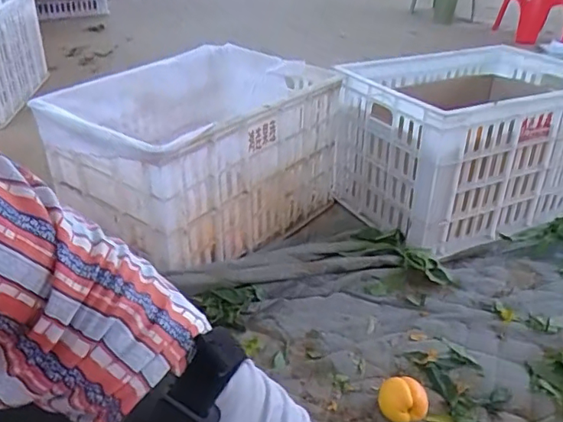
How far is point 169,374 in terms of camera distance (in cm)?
25.0

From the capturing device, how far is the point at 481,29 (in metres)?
2.476

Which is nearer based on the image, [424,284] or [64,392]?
[64,392]

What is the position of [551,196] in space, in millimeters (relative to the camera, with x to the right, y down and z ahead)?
(550, -30, 1092)

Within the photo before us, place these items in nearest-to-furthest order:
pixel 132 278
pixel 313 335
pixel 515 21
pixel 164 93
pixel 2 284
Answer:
pixel 2 284 < pixel 132 278 < pixel 313 335 < pixel 164 93 < pixel 515 21

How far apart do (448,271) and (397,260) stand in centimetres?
9.6

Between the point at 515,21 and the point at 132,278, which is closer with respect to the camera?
the point at 132,278

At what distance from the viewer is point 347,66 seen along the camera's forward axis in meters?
1.131

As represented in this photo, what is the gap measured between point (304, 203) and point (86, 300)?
94.3cm

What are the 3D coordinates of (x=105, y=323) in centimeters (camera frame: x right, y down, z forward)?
(-8.1, 5.2, 24.5)

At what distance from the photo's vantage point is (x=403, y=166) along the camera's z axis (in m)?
1.010

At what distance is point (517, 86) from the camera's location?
125.0cm

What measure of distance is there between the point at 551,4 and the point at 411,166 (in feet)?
5.667

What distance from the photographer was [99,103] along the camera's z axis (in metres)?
1.071

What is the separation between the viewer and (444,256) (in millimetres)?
1033

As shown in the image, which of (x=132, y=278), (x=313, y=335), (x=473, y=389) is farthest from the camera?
(x=313, y=335)

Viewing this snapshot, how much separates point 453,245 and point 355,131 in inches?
12.30

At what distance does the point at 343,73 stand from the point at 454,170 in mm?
344

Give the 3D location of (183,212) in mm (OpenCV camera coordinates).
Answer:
(-154, 3, 844)

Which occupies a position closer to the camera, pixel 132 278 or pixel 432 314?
pixel 132 278

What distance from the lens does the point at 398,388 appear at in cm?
72.1

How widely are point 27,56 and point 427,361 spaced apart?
1609mm

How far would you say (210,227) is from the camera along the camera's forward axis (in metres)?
0.926
